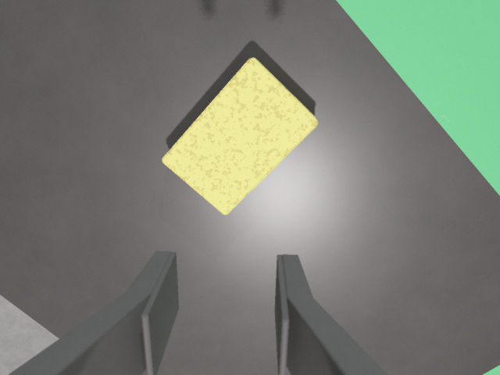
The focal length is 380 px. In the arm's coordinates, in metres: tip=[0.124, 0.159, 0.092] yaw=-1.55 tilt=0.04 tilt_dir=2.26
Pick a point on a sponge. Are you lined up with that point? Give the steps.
Sponge: at (240, 137)
Where the gripper would land: (254, 146)
Gap right in the picture ≈ -0.012 m
Gap up in the picture ≈ 0.008 m
Picture right, in the arm's axes = (cos(yaw), sin(yaw)) = (cos(-1.55), sin(-1.55)) = (0.021, -1.000)
Picture up, in the arm's axes = (-sin(yaw), cos(yaw)) = (1.000, 0.021)
Move = gap right × picture right + gap up × picture up = -0.012 × (0.021, -1.000) + 0.008 × (1.000, 0.021) = (0.008, 0.012) m
Goal = tip + move = (0.124, 0.159) + (0.008, 0.012) = (0.132, 0.171) m
Distance to move = √(0.008² + 0.012²) = 0.014 m
Lined up (within 0.02 m)? 0.014 < 0.02, so yes
